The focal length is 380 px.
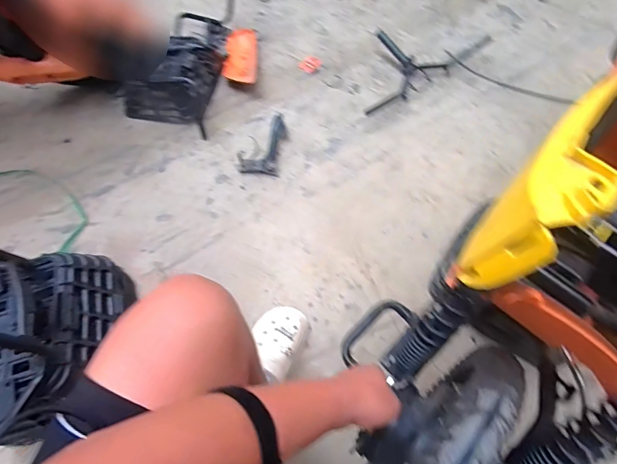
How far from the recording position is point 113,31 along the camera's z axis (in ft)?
3.758

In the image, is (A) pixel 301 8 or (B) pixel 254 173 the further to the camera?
(A) pixel 301 8

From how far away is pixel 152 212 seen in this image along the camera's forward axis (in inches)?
40.30

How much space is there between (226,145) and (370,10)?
91.8cm

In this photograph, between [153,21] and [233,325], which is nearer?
[233,325]

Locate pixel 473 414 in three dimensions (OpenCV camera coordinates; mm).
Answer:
(179, 196, 424)

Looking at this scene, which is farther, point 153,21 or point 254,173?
point 153,21

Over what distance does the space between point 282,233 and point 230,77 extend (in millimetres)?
645

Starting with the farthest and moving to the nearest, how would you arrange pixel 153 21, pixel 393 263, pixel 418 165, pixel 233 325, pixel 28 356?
1. pixel 153 21
2. pixel 418 165
3. pixel 393 263
4. pixel 28 356
5. pixel 233 325

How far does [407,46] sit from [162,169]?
0.993 m

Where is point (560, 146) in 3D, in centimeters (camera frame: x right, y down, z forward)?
(21.1, -7.2, 31.6)

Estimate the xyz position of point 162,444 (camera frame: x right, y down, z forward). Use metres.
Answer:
(-0.102, 0.148, 0.276)

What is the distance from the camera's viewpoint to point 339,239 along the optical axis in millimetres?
1018

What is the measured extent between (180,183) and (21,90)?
0.726 meters

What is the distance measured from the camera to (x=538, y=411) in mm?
573

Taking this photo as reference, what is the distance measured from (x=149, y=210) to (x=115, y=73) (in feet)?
1.773

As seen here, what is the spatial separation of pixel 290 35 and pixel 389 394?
1.419 m

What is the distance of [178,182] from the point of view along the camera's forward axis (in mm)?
1091

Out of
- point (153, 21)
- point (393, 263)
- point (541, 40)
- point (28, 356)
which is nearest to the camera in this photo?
point (28, 356)

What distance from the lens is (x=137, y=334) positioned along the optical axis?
367 mm

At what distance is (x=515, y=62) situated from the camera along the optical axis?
131.3cm

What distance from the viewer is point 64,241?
989 millimetres

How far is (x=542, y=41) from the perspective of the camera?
4.701 ft
